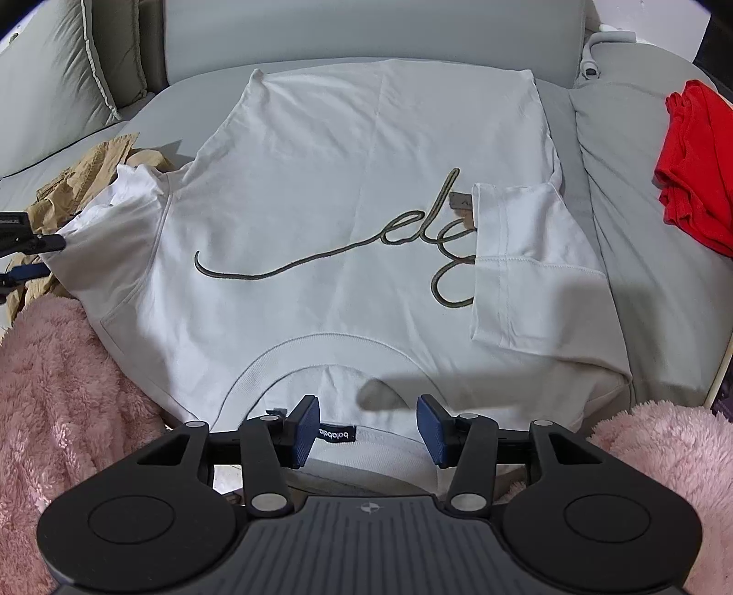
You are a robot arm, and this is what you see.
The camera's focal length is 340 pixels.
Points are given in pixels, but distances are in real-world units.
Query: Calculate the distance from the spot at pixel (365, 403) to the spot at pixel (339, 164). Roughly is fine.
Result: 24 cm
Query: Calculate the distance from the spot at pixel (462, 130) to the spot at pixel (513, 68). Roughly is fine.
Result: 27 cm
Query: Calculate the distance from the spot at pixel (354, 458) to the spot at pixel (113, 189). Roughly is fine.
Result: 37 cm
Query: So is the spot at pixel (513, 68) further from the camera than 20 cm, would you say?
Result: yep
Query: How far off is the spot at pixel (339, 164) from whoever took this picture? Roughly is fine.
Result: 31 cm
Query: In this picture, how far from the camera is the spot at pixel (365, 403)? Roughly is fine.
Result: 20 cm
